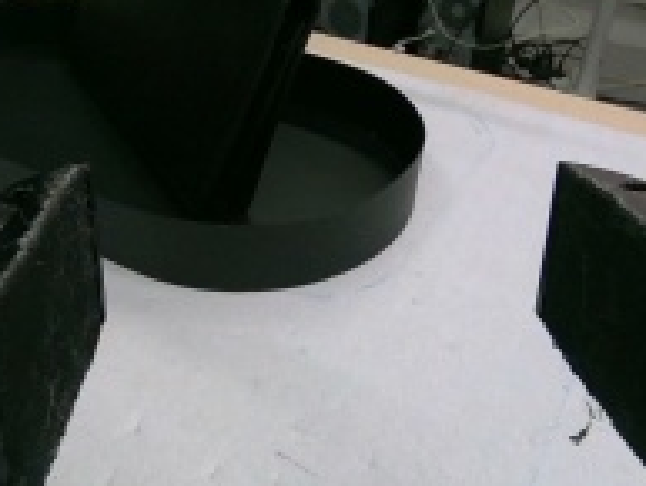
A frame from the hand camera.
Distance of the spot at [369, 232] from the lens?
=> The camera is 27.4 cm from the spot at [369, 232].
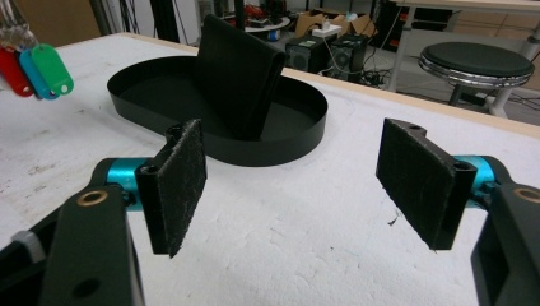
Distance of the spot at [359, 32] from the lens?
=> The camera is 229.7 cm from the spot at [359, 32].
